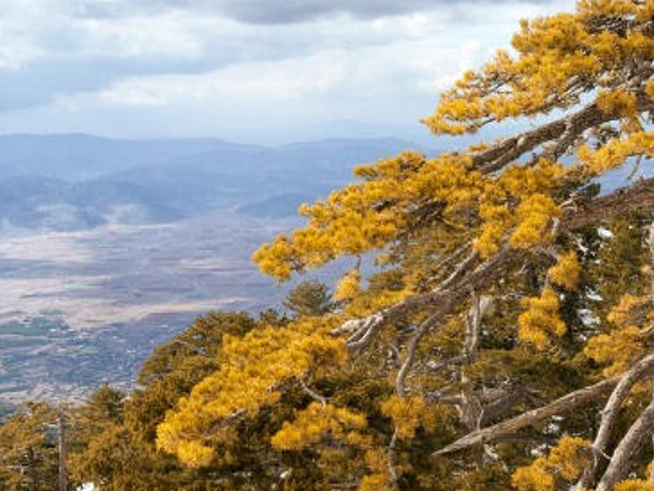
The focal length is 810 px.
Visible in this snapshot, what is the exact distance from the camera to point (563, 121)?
974 cm

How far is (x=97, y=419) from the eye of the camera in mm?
26255

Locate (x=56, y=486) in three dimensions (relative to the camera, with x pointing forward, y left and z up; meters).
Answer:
(35.69, 11.52, -10.36)

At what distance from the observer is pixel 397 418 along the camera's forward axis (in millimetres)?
9512

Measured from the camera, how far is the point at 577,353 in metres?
20.1

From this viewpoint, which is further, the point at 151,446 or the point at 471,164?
the point at 151,446

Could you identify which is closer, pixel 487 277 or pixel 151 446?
pixel 487 277

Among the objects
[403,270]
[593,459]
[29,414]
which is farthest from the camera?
[29,414]

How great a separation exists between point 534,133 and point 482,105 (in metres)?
0.85

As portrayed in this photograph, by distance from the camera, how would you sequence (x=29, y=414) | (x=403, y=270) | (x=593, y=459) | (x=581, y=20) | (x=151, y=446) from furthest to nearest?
(x=29, y=414)
(x=403, y=270)
(x=151, y=446)
(x=581, y=20)
(x=593, y=459)

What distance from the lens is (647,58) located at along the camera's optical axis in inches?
360

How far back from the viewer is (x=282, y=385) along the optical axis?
8.58m

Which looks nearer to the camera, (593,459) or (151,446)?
(593,459)

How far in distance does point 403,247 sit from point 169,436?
133 inches

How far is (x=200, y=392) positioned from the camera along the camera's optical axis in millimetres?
8677

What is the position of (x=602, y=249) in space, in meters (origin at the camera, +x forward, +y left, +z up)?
(23.29, -8.15, -0.10)

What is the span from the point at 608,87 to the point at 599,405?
40.3 feet

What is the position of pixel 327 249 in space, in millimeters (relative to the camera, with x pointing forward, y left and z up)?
(8721, -21, -42)

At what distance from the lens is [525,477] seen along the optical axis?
7.85 metres

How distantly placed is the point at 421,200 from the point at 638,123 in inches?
104

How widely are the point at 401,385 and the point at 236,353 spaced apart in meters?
1.96

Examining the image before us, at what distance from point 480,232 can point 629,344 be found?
8.44 ft

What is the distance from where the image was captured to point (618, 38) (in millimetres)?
9001
